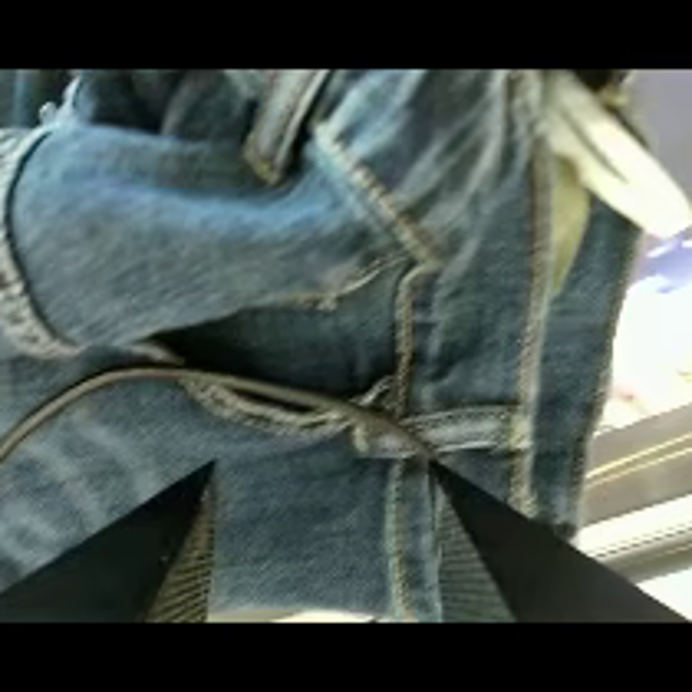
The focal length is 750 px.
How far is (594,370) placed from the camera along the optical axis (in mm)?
215

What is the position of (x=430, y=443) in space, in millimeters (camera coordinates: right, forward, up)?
(23, 205, -26)

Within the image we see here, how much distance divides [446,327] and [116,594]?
135 mm

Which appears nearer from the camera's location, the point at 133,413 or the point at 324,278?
the point at 324,278

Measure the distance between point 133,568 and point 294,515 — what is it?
0.150 metres

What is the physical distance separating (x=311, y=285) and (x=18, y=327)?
7.4 centimetres

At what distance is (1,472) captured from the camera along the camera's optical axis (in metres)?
0.235

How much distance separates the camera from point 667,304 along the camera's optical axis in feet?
0.748

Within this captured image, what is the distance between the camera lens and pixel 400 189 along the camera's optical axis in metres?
0.141

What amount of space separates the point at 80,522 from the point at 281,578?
7.0 centimetres

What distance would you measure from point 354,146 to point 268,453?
111 millimetres

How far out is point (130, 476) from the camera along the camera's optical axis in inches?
9.13

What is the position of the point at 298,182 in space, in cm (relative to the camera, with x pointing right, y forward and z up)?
(-0.9, 14.7, 3.1)

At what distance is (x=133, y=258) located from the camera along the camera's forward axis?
15.4 centimetres

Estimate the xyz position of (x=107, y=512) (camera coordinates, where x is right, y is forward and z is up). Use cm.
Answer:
(-7.8, 24.0, -5.4)

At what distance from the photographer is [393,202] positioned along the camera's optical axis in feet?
0.463

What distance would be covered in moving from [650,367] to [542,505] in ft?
0.179

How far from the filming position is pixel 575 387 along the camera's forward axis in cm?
21.5

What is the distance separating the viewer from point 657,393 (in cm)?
23.8

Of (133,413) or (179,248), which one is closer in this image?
(179,248)
